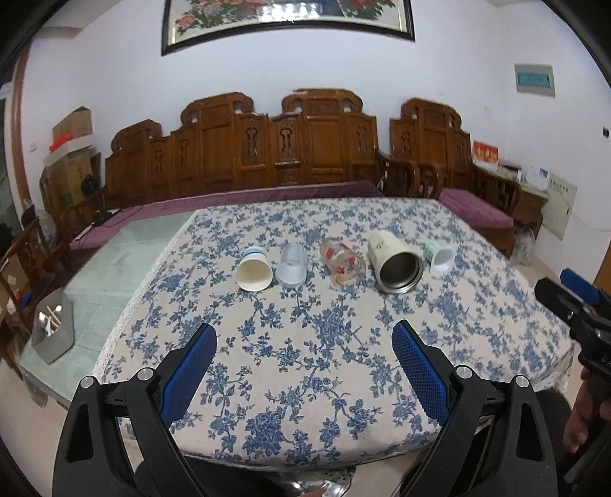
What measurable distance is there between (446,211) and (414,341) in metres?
0.877

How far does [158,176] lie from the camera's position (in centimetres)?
137.2

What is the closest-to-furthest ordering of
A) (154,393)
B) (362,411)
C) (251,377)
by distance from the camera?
(154,393)
(362,411)
(251,377)

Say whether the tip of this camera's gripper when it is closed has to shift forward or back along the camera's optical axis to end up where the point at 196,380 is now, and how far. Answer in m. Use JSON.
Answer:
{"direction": "back", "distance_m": 0.045}

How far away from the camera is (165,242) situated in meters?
0.634

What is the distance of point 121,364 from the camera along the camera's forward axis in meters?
0.280

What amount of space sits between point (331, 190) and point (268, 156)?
47.1 cm

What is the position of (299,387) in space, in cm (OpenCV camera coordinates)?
(-0.8, 16.9, 27.9)

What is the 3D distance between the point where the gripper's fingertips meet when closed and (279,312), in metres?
0.277

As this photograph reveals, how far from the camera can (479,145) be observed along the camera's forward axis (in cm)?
130.8

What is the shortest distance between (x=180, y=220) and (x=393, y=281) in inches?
29.20

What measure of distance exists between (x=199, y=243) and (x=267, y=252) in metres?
0.218

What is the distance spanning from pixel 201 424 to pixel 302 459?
0.440 ft

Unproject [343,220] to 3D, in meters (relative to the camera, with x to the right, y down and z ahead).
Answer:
(0.116, -0.122, 0.707)

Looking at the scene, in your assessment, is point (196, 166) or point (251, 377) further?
point (196, 166)

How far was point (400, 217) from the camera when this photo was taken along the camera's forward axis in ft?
2.368

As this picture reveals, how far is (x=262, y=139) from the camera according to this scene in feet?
4.404

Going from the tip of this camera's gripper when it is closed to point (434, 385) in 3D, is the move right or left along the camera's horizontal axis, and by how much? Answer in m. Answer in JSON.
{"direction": "right", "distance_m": 0.048}

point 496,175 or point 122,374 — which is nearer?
point 122,374

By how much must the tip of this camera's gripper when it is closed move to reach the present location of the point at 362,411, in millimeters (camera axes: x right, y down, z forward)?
(72, 154, 113)

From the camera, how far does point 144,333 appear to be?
1.126 ft

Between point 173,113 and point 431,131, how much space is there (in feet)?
6.056

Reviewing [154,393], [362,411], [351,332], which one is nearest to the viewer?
[154,393]

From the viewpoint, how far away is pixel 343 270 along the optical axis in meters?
0.442

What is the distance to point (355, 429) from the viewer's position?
22.4cm

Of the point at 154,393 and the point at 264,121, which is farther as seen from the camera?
the point at 264,121

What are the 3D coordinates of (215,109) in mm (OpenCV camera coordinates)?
(-591, -996, 1239)
